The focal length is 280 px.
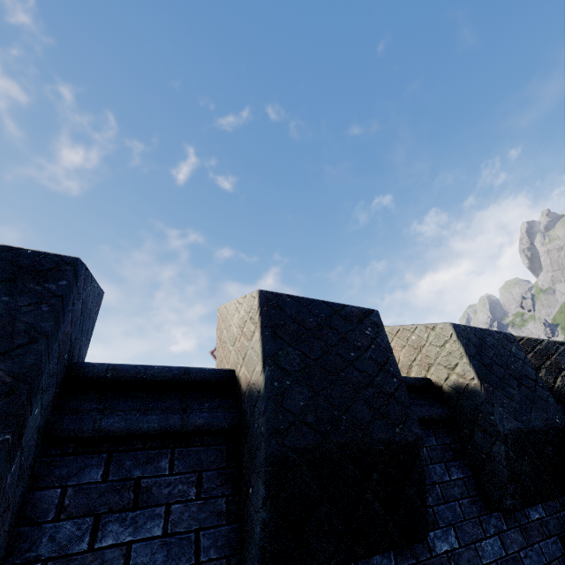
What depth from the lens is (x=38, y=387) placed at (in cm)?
139

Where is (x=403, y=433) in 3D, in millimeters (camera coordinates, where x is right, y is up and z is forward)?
(921, -1158, 2160)

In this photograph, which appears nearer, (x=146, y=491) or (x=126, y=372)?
(x=146, y=491)

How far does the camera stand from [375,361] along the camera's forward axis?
2.46 m

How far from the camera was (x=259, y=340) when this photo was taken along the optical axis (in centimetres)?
209

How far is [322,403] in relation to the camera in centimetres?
200

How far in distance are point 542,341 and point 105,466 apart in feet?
21.1

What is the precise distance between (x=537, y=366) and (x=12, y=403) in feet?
21.5

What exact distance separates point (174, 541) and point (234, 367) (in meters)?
1.14

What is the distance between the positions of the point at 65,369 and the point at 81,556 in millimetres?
1008

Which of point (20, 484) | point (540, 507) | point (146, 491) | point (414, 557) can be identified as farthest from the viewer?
point (540, 507)

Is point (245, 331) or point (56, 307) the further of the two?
point (245, 331)

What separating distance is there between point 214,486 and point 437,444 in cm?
232

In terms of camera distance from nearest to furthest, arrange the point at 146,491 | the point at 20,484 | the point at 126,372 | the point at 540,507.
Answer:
the point at 20,484, the point at 146,491, the point at 126,372, the point at 540,507

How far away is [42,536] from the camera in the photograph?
1450mm

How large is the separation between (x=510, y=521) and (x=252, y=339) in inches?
126

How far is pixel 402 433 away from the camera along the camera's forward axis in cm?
216

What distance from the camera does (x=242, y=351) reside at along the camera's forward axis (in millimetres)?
2359

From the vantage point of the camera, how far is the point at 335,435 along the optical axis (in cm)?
190

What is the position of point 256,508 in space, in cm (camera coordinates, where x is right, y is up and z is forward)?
(-15, -133, 166)

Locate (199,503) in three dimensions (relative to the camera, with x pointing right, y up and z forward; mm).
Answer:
(-527, -1412, 1804)

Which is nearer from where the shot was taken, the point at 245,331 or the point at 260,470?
the point at 260,470

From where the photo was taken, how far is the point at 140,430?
1804 mm
